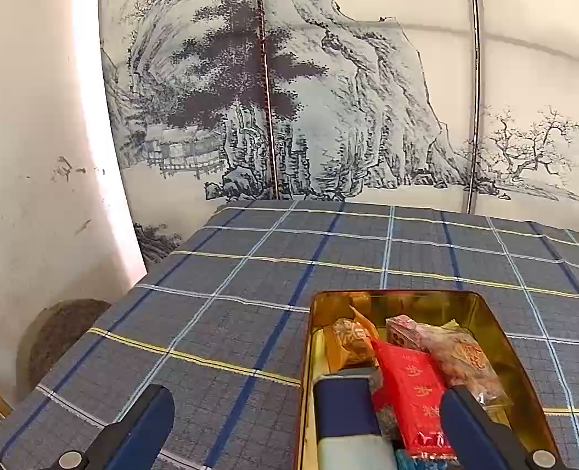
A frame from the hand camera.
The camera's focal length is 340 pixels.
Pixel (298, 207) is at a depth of 718 mm.
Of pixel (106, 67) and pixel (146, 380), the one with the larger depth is pixel (106, 67).
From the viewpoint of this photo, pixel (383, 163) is 788 mm away.
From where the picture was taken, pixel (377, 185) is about 811 mm away.
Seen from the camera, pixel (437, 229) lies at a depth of 580 mm.
